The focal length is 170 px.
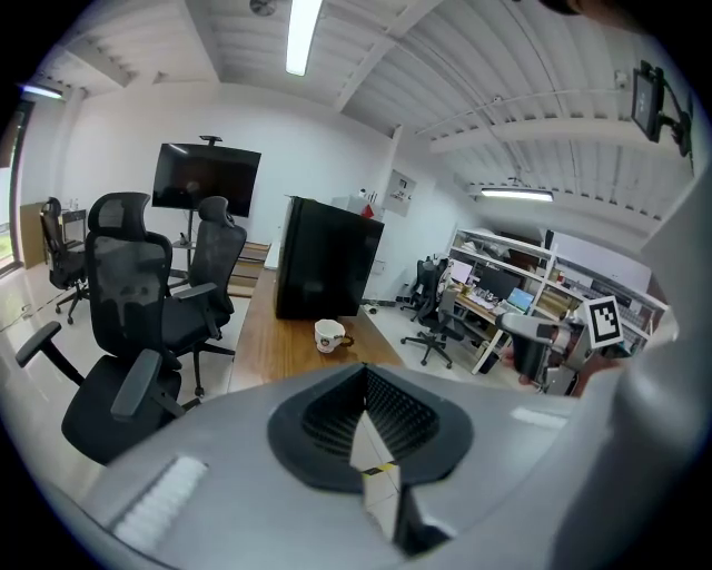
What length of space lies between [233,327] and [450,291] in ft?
7.157

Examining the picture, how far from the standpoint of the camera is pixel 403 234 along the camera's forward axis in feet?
8.463

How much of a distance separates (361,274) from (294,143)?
2093 mm

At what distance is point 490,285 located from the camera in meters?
2.184

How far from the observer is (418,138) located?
2042 millimetres

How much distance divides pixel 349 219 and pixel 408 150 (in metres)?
2.395

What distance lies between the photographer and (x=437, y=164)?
7.673 feet

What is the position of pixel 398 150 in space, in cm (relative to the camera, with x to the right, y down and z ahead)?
(58.5, -190.0, 202.1)

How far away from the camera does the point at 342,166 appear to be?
1.986 m

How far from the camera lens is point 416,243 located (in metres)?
2.769

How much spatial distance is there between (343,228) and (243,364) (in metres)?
0.558

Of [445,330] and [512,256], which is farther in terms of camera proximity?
[512,256]

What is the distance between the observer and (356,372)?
0.318 ft

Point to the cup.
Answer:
(326, 334)

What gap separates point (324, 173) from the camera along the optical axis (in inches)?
76.35

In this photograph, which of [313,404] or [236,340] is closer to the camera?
[313,404]

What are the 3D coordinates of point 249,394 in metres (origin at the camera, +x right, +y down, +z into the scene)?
(-0.053, 0.055, 0.064)

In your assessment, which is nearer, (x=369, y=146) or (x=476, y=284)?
(x=369, y=146)
